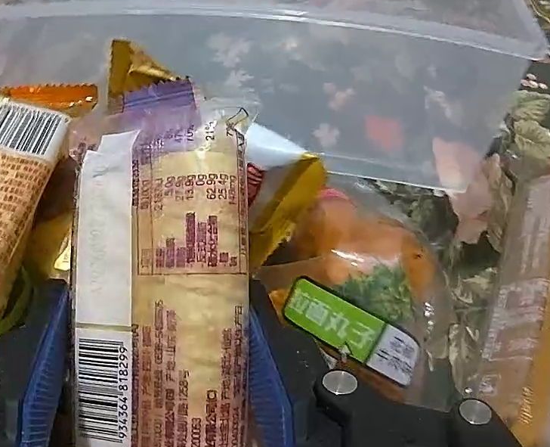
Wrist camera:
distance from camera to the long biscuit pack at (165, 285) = 106 mm
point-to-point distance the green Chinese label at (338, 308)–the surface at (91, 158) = 76 mm
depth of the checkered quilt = not in this picture
